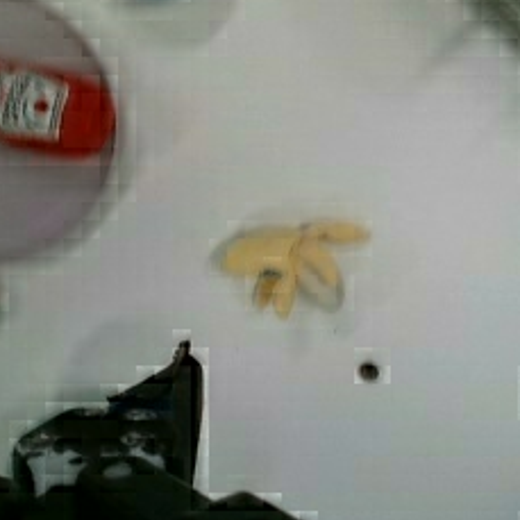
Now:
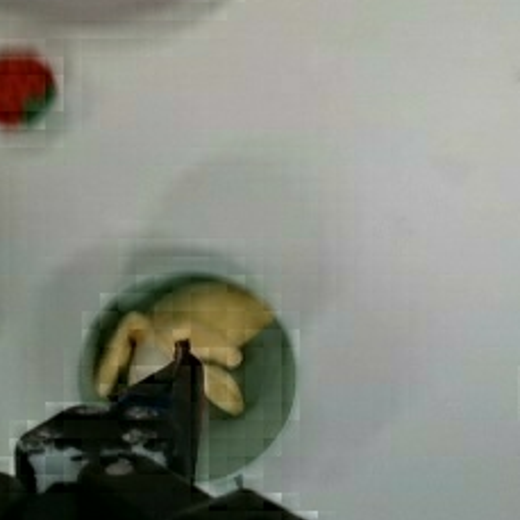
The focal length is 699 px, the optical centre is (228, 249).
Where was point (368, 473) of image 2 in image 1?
[472, 259]
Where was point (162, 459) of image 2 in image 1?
on the gripper
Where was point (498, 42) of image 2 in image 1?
out of view
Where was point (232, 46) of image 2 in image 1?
out of view
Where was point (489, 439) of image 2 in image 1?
out of view
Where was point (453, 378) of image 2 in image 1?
out of view
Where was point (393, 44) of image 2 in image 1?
out of view
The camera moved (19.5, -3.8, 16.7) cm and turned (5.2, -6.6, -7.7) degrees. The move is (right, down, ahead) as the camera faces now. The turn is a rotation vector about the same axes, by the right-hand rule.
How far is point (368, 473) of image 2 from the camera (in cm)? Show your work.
Match in image 1: (472, 259)
Lens distortion: small
With the camera's turn undone = (472, 259) rotated by (-5.2, 6.6, 7.7) degrees = (560, 365)
Disparity in x = 560 - 368 = 192 px
Pixels from centre = 560 - 228 = 332 px
Depth = (focal length * move right - pixels from centre * move ahead) / disparity = (699 * 19.5 - 332 * 16.7) / 192 = (13630.5 - 5544.4) / 192 = 8086.1 / 192 = 42.1 cm
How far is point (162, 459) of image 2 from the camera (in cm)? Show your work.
Match in image 1: it moves with the camera, so can't triangulate
Depth ≈ 10.9 cm
